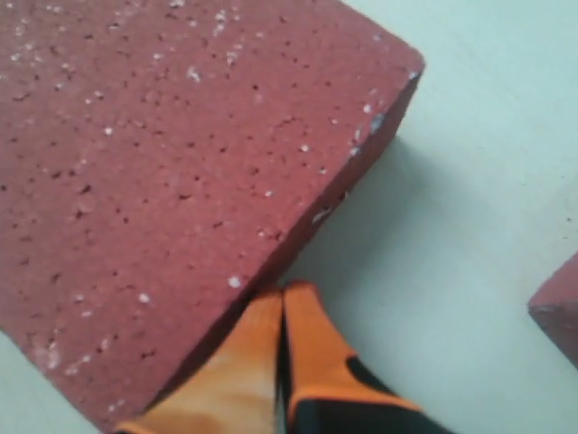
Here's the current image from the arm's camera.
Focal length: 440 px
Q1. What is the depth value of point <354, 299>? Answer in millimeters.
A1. about 149 mm

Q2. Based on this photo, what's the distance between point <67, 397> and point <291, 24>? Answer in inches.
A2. about 4.2 in

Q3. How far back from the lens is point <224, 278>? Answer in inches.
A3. about 4.1 in

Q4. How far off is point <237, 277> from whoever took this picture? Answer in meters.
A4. about 0.105 m

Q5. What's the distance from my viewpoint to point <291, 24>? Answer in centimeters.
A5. about 12.0 cm

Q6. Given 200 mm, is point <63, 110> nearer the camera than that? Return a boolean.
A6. true

